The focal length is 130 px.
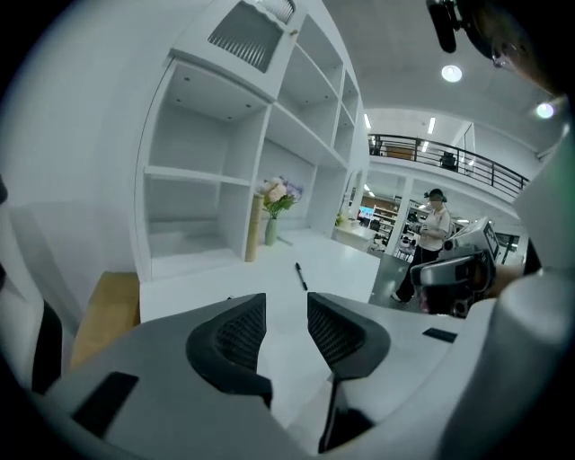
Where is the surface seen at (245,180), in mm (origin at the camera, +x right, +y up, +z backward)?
(-128, 147, -389)

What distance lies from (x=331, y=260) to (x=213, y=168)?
0.651 metres

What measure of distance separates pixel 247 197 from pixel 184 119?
39.3cm

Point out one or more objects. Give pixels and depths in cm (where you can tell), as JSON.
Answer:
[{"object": "pen", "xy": [301, 278], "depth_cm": 41.9}, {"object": "person", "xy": [433, 238]}]

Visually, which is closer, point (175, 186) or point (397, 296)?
point (175, 186)

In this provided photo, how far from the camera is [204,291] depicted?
0.904 feet

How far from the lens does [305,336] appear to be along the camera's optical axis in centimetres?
22.3

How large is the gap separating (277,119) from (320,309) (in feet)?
1.889

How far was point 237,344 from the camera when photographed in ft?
0.204

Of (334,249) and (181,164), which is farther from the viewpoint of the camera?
(334,249)

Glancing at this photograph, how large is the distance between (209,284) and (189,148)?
1.562 ft

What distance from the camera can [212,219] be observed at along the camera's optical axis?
1.818 feet

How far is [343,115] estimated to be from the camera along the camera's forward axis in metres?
0.693

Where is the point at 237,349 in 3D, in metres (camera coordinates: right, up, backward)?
(-0.030, -0.071, -0.062)

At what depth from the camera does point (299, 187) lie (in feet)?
1.965

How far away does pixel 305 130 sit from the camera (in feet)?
1.553

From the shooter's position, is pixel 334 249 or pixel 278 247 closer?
pixel 278 247

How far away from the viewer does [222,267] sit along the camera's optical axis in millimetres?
384
